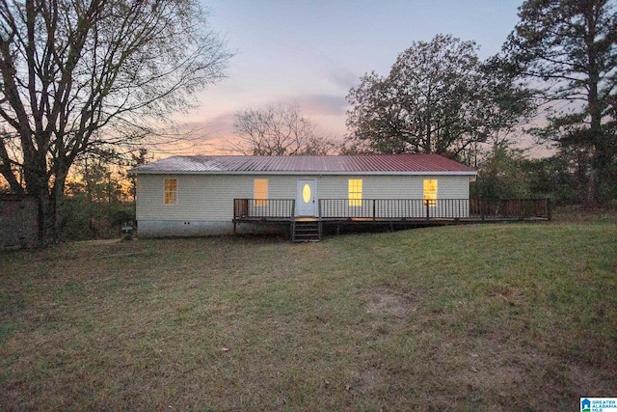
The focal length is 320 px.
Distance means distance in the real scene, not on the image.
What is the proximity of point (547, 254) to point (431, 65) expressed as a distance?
20.1m

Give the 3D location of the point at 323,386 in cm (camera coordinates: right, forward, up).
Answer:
(15, 329, -183)

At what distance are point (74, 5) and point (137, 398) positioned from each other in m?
12.3

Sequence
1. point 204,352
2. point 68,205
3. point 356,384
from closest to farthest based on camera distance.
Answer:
point 356,384
point 204,352
point 68,205

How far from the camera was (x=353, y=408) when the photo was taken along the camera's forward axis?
2979 millimetres

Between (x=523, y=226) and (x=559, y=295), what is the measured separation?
601 centimetres

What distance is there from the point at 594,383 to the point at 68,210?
24.9 meters

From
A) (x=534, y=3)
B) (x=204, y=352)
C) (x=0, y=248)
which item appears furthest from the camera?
(x=534, y=3)

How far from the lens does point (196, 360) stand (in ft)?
12.5

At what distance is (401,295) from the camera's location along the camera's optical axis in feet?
19.0

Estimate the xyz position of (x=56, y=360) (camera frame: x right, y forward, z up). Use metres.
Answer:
(-2.96, 3.81, -1.81)

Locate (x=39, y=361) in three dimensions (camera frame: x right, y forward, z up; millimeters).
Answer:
(-3145, 3783, -1812)

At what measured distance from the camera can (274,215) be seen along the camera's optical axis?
14.9 meters

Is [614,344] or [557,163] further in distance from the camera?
[557,163]

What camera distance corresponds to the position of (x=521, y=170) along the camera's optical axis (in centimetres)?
1842

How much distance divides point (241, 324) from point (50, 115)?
476 inches

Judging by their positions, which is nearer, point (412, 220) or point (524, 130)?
point (412, 220)

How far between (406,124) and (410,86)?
2.71 meters

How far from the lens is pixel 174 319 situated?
498 centimetres

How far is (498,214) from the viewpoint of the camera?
44.6ft

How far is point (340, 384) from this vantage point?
332 centimetres

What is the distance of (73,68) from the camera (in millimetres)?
11281
